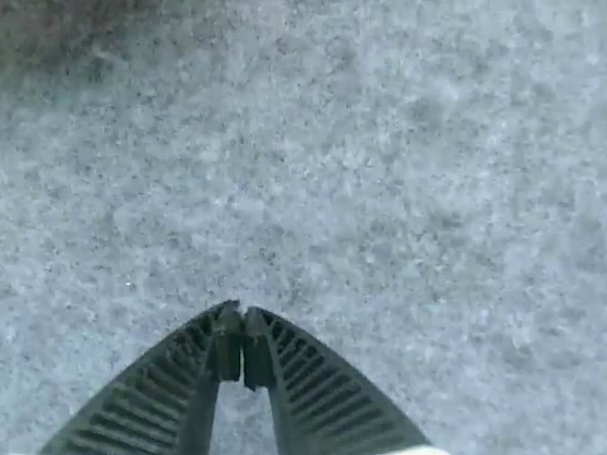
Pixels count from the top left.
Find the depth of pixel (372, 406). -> Maybe 9.1 centimeters.
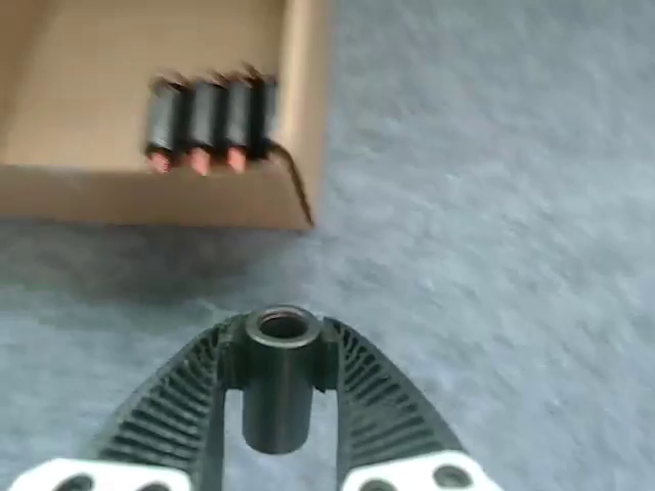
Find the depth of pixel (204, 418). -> Maybe 8.8 centimeters.
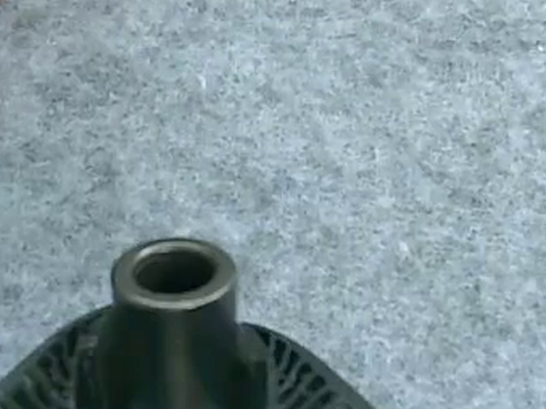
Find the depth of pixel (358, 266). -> Maybe 16.7 centimeters.
